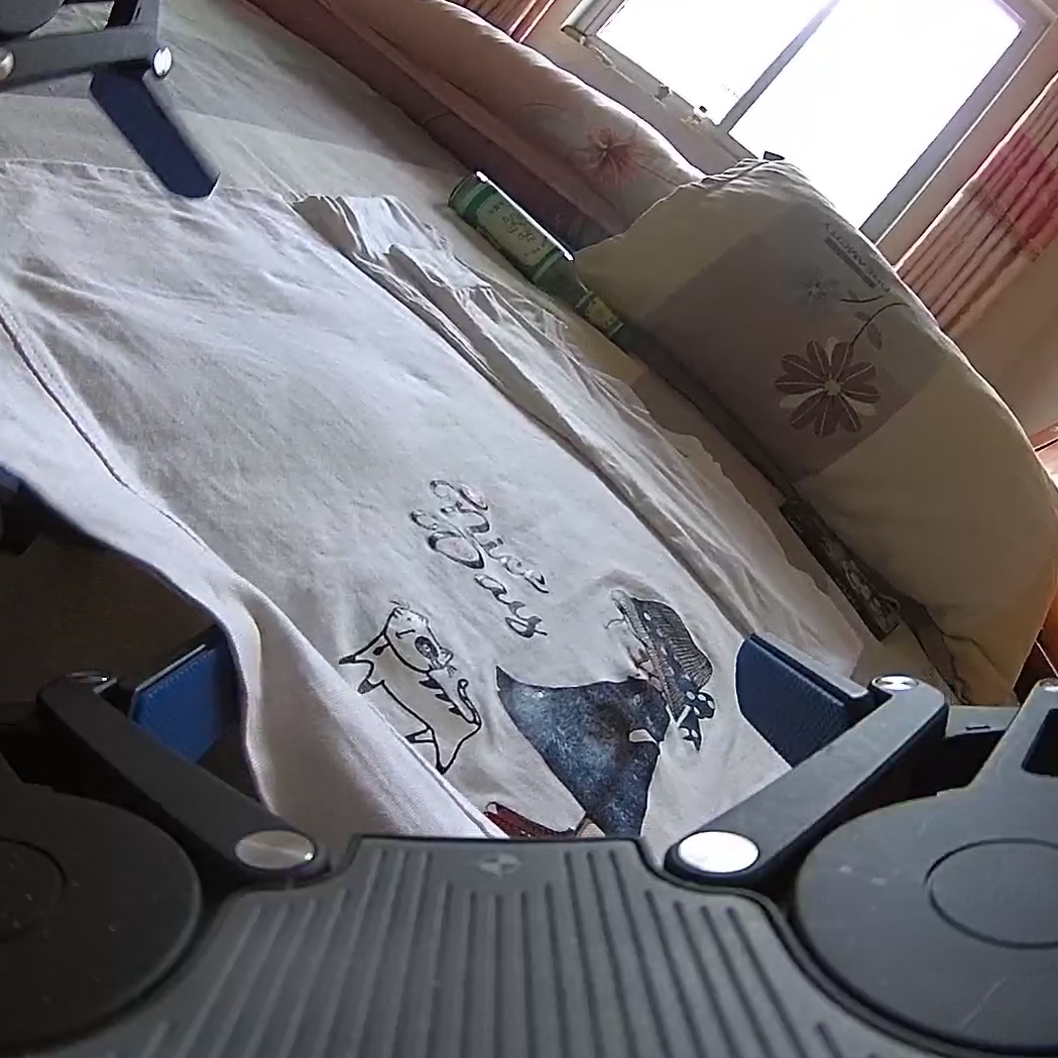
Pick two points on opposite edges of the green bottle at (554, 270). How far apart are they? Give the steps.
Physical size ≈ 22.4 cm
Opposite edges: (459, 183), (619, 330)
Apparent size = √((619 − 459)² + (330 − 183)²) = 217 px
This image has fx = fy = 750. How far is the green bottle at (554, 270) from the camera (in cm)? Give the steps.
Depth = focal length × physical size / apparent size = 750 × 22.4 / 217 = 77.4 cm
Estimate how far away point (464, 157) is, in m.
1.052
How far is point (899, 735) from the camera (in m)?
0.074
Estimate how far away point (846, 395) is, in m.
0.700
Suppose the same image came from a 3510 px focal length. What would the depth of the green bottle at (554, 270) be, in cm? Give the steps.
Depth = focal length × physical size / apparent size = 3510 × 22.4 / 217 = 362.3 cm
